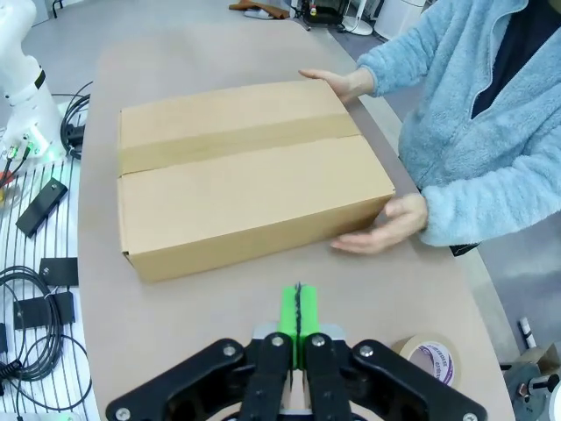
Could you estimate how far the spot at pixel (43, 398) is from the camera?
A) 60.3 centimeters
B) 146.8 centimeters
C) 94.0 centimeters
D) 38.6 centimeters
D)
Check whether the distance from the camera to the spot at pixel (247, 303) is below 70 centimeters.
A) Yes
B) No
A)
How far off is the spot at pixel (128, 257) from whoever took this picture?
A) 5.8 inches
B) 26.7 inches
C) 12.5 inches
C)
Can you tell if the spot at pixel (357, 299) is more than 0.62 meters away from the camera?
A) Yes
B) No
B)
